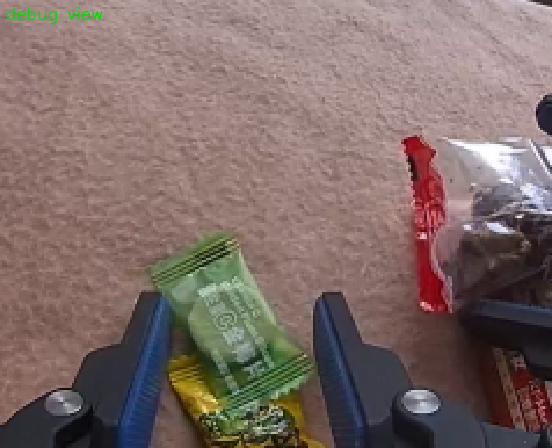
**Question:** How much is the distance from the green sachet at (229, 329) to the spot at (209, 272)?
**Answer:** 1.7 cm.

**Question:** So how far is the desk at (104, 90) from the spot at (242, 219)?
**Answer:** 6.2 cm.

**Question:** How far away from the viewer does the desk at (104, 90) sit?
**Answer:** 15.2 cm.

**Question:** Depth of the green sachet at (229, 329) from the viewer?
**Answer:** 12.5 cm.

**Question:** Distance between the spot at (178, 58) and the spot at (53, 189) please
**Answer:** 6.5 cm.

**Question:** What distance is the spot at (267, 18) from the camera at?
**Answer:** 18.5 cm.

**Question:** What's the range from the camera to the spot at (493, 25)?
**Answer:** 22.8 cm.

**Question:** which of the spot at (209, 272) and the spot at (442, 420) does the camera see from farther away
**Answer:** The spot at (209, 272).

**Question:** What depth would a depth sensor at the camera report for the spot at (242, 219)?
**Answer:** 14.5 cm.

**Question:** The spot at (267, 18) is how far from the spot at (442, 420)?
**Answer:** 15.9 cm.

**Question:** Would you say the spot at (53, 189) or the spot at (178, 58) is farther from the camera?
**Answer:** The spot at (178, 58).

